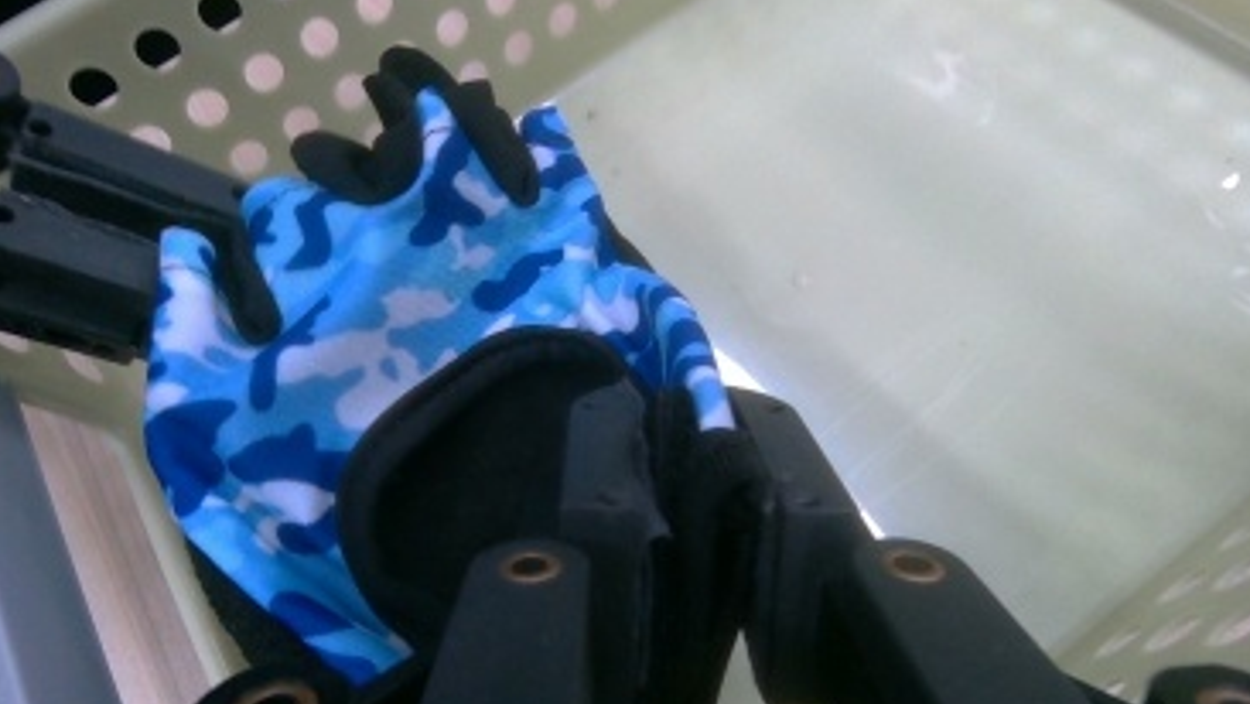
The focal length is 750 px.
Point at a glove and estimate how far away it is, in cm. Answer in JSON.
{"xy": [397, 278], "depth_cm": 9.2}
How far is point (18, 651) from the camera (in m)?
0.091
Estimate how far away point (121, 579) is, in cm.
18.3
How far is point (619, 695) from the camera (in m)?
0.071
